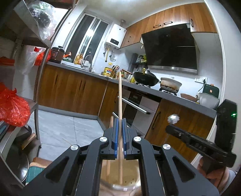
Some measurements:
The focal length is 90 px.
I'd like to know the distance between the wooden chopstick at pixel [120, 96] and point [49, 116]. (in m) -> Approx. 1.42 m
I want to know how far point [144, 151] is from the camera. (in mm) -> Approx. 65 mm
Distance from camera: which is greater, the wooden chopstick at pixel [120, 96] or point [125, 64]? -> Point [125, 64]
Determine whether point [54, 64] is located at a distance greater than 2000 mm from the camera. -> No
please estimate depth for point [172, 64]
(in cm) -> Approx. 106 cm
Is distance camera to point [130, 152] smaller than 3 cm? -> No
